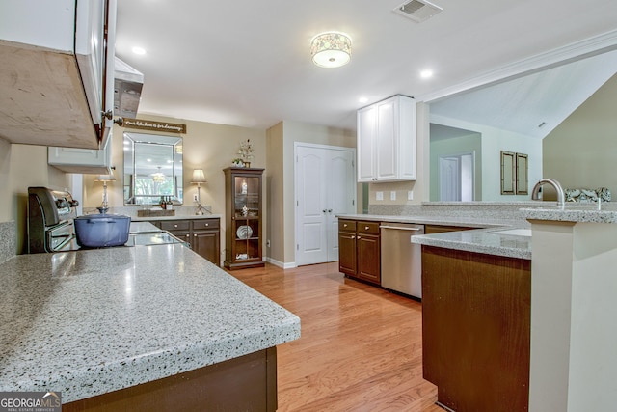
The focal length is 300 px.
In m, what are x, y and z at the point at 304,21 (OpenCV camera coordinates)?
(-0.03, -1.33, 2.18)

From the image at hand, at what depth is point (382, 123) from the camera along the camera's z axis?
12.6 feet

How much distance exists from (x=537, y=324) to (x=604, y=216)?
0.48 m

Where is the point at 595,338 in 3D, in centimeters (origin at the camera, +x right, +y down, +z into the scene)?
(117, 54, 123)

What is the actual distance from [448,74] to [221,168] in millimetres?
3549

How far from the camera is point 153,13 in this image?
207cm

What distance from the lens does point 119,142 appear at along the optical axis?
4266 mm

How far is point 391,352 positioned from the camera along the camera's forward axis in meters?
2.11

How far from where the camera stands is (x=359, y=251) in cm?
384

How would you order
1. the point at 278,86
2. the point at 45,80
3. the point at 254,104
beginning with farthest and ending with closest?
the point at 254,104 → the point at 278,86 → the point at 45,80

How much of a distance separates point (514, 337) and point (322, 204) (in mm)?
3972

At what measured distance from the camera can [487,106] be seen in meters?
4.71

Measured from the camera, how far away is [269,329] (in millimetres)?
511

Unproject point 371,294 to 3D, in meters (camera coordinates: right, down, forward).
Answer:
(0.72, 1.00, 3.42)

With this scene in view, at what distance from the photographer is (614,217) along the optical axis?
3.29 ft

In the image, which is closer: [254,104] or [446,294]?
[446,294]

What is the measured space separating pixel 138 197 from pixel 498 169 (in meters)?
6.21

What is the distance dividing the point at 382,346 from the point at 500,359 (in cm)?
99

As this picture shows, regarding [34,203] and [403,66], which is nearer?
[34,203]

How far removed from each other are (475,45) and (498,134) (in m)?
3.83

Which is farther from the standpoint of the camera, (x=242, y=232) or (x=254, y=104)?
(x=242, y=232)

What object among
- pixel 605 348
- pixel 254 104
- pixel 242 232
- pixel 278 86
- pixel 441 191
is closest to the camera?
pixel 605 348

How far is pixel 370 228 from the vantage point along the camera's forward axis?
366 centimetres
